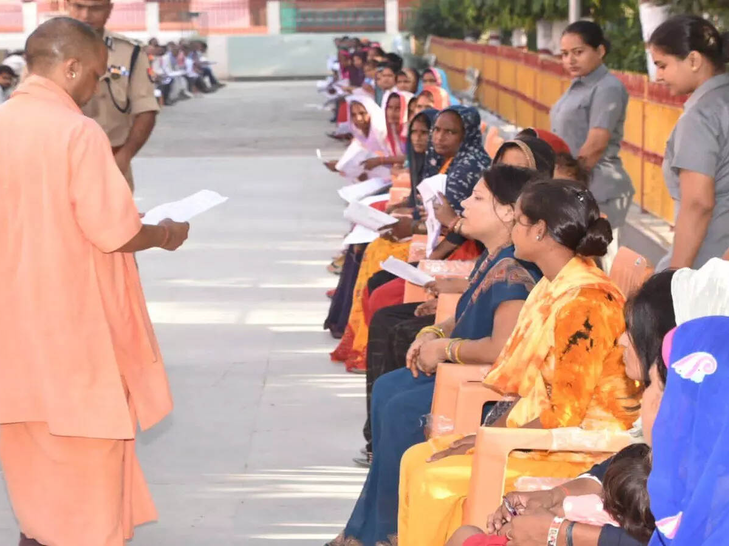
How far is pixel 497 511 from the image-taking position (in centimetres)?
296

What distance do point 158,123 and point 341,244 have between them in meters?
14.3

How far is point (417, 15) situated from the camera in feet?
115

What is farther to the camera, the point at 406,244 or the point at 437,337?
the point at 406,244

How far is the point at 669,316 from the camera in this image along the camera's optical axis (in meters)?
2.47

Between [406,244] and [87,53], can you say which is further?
[406,244]

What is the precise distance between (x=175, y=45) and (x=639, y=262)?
32637 millimetres

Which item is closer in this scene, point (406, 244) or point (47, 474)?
point (47, 474)

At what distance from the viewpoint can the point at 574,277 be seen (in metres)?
3.52

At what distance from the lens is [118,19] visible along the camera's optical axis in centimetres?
4415

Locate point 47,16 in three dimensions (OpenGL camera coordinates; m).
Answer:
(-10.07, 8.16, -42.16)

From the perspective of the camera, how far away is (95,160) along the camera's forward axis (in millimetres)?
3774

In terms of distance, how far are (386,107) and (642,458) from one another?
6.61 meters

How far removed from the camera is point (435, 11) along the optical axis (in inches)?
1341

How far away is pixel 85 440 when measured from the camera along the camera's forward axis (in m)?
3.99

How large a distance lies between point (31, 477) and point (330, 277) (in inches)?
207

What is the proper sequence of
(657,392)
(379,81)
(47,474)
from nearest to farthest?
(657,392) < (47,474) < (379,81)

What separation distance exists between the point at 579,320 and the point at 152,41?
33.3 metres

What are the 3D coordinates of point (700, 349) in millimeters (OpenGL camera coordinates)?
(505, -114, -2022)

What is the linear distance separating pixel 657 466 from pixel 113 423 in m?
2.17

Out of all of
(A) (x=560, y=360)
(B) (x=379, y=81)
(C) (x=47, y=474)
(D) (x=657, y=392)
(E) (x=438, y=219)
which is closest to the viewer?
(D) (x=657, y=392)

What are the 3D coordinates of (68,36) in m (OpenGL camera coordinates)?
(-0.88, 0.70, -3.94)

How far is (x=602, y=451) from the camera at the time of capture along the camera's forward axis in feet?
10.9
